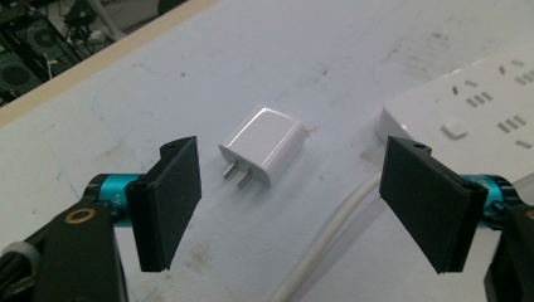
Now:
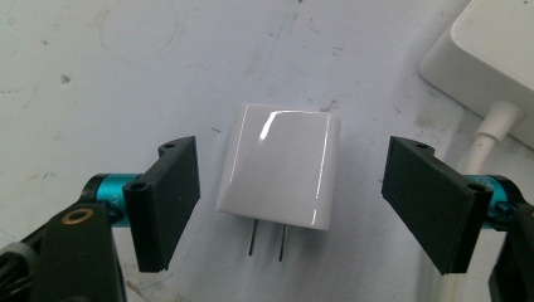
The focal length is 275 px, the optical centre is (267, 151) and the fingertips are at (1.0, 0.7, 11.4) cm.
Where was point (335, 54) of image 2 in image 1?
[330, 105]
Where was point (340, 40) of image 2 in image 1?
[336, 99]
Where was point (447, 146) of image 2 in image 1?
[371, 174]
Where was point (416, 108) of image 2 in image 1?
[364, 147]
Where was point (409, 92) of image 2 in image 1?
[365, 138]
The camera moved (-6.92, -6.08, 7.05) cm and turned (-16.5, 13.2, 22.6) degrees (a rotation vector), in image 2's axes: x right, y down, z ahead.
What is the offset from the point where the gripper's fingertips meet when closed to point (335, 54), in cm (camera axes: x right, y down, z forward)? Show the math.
Match in image 1: (330, 105)
Lens distortion: small
Without the rotation = (330, 105) rotated by (16.5, -13.2, -22.6) degrees = (229, 10)
Disparity in x = 229 - 335 = -106 px
Pixels from centre = 229 - 267 = -38 px
Depth = (focal length * move right - pixels from centre * move ahead) / disparity = (275 * (-6.92) - (-38) * 7.05) / (-106) = (-1903 - (-267.9)) / (-106) = -1635.1 / (-106) = 15.4 cm
Right of the camera = (x - centre x) * depth / focal length = (335 - 267) * 15.4 / 275 = 3.8 cm
Down from the camera = (y - centre y) * depth / focal length = (54 - 151) * 15.4 / 275 = -5.4 cm
Offset = (right, down, depth) - fingertips = (3.8, -5.4, 15.4) - (1.0, 0.7, 11.4) = (2.8, -6.1, 4.0) cm
Would the fingertips close on that exact spot? no
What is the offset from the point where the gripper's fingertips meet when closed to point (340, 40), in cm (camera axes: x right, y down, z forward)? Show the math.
Match in image 1: (336, 99)
Lens distortion: small
Without the rotation = (336, 99) rotated by (16.5, -13.2, -22.6) degrees = (233, 1)
Disparity in x = 233 - 340 = -107 px
Pixels from centre = 233 - 267 = -34 px
Depth = (focal length * move right - pixels from centre * move ahead) / disparity = (275 * (-6.92) - (-34) * 7.05) / (-107) = (-1903 - (-239.7)) / (-107) = -1663.3 / (-107) = 15.5 cm
Right of the camera = (x - centre x) * depth / focal length = (340 - 267) * 15.5 / 275 = 4.1 cm
Down from the camera = (y - centre y) * depth / focal length = (40 - 151) * 15.5 / 275 = -6.3 cm
Offset = (right, down, depth) - fingertips = (4.1, -6.3, 15.5) - (1.0, 0.7, 11.4) = (3.1, -7.0, 4.1) cm
Would the fingertips close on that exact spot? no
